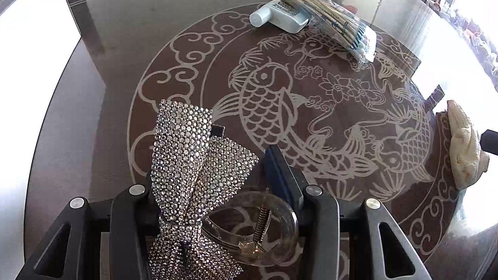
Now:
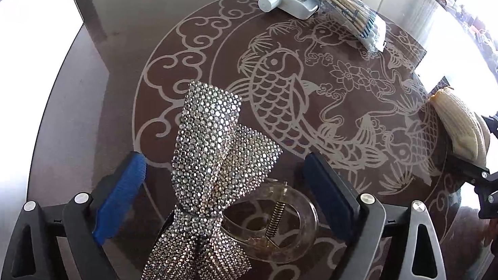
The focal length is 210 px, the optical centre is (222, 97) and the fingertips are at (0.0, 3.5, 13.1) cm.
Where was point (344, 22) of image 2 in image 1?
[334, 35]
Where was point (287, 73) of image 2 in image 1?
[276, 87]
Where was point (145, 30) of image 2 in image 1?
[140, 45]
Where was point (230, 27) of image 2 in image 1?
[222, 43]
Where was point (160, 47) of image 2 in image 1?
[154, 62]
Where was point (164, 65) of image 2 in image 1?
[158, 80]
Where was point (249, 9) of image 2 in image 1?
[241, 24]
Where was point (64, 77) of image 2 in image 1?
[62, 89]
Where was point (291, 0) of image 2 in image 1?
[281, 15]
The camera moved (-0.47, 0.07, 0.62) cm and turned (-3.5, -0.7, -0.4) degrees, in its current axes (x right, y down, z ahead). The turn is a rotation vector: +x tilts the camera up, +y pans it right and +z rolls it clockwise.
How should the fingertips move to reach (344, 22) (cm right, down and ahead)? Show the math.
Match in image 1: (334, 35)
Lens distortion: too large to triangulate
Estimated depth ≈ 18.0 cm
Right of the camera ≈ 12.6 cm
Down from the camera ≈ -7.7 cm
From the fingertips = (right, down, depth) − fingertips = (12.6, -7.7, 18.0) − (0.0, 3.5, 13.1) = (12.6, -11.2, 4.9) cm
Between the fingers? no
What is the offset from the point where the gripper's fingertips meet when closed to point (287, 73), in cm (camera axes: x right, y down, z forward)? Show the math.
Match in image 1: (276, 87)
Lens distortion: small
Corrected for the turn = (276, 87) rotated by (3.5, 0.7, 0.4) degrees = (279, 74)
Disparity in x = 279 − 287 = -8 px, too small to triangulate
Estimated depth ≈ 16.0 cm
Right of the camera ≈ 5.2 cm
Down from the camera ≈ -1.9 cm
From the fingertips = (right, down, depth) − fingertips = (5.2, -1.9, 16.0) − (0.0, 3.5, 13.1) = (5.2, -5.4, 2.9) cm
Between the fingers? no
